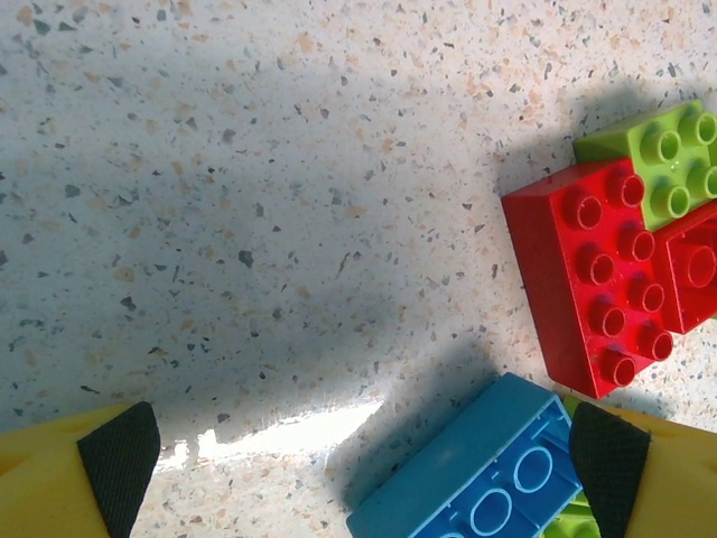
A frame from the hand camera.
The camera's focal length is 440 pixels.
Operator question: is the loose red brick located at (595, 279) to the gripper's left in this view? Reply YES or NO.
NO
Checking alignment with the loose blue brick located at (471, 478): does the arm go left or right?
right
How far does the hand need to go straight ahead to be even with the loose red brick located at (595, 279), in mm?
38mm
